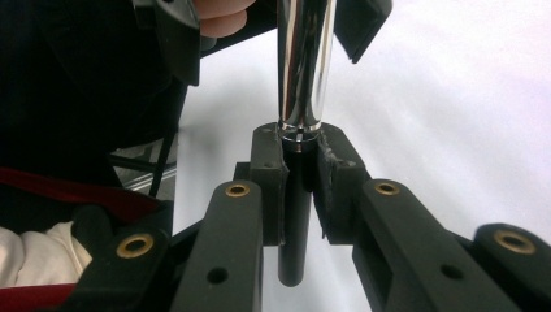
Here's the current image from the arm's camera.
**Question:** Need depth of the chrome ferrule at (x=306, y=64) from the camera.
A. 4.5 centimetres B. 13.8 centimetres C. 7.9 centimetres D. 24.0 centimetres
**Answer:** C

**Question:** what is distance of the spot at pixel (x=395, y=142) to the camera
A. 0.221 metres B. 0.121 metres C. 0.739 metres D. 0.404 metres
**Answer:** A

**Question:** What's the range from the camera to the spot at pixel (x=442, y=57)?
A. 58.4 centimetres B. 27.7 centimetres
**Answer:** B

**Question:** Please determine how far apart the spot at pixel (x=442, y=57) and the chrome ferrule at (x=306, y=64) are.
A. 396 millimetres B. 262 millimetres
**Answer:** B

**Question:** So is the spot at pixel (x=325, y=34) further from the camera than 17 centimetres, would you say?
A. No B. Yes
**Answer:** A

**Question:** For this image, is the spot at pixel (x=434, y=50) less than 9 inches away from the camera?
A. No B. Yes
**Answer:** A

